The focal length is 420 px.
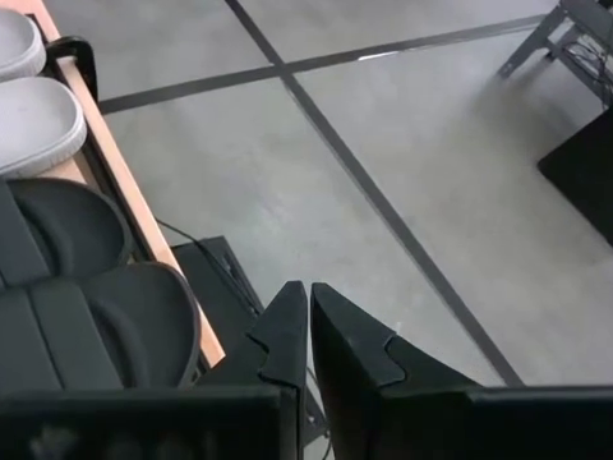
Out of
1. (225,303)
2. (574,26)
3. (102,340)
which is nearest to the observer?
(102,340)

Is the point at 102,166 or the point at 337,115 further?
the point at 337,115

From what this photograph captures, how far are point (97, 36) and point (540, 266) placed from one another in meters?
2.208

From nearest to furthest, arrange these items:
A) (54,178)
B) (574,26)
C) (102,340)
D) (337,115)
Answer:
(102,340) < (54,178) < (337,115) < (574,26)

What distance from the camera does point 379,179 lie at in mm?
1864

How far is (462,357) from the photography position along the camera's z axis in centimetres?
156.6

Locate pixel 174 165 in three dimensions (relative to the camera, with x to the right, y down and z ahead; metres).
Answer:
(-0.500, -0.244, 1.542)

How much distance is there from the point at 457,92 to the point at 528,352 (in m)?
1.441

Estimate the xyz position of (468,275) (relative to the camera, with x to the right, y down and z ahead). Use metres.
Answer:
(0.665, 0.187, 1.771)

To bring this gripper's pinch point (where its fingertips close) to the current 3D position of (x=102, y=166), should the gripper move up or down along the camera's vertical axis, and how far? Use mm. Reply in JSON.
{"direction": "up", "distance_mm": 96}

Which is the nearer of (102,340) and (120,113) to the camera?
(102,340)

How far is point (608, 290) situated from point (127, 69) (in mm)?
2374

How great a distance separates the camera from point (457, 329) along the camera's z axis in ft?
5.315

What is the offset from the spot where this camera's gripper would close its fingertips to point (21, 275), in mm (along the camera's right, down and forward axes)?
(-171, 9, 123)

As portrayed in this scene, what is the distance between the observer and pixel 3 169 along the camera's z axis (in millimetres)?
288

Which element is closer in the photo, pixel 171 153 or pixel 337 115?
pixel 171 153

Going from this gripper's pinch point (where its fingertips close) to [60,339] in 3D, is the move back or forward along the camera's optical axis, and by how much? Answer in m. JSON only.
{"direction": "forward", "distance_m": 0.094}

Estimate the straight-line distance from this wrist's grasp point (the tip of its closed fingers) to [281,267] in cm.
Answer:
138.4

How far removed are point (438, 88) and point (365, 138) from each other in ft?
2.296

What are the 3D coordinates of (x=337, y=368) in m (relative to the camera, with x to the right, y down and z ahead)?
(0.006, 0.026, 0.078)

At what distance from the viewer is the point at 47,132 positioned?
12.31 inches

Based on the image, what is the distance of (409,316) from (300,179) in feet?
2.222

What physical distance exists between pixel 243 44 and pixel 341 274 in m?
1.236

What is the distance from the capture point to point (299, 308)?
0.088 m

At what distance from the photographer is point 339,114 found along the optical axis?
1.983 metres

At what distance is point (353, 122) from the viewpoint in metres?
1.989

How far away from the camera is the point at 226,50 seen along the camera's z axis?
1.947m
